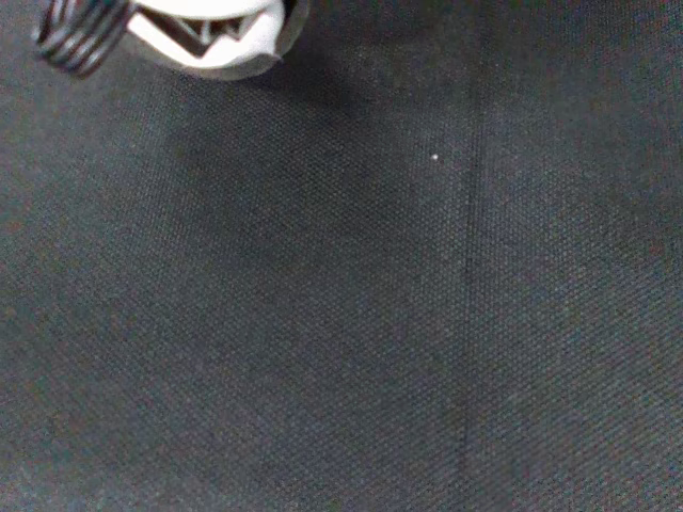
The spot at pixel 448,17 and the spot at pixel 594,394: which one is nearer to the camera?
the spot at pixel 594,394
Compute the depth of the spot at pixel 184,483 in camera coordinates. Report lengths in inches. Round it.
4 inches
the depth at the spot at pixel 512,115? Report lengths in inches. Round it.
5 inches
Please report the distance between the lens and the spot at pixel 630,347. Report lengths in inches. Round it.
4 inches
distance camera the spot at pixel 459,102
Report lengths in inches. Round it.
5 inches
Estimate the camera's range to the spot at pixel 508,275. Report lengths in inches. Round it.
4 inches
